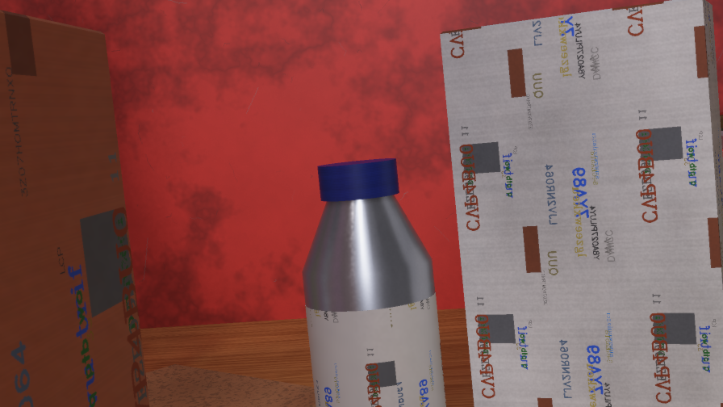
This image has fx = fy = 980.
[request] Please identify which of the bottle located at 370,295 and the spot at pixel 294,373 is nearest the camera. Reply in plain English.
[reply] The bottle located at 370,295, it seems.
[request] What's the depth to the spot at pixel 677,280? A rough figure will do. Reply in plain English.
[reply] 34 cm.
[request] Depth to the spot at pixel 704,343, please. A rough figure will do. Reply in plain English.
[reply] About 34 cm.
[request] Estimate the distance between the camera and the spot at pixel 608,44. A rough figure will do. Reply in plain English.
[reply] 34 cm, roughly.
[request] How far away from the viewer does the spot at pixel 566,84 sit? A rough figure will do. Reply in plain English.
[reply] 35 cm.
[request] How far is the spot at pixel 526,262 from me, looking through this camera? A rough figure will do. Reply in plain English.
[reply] Close to 37 cm.
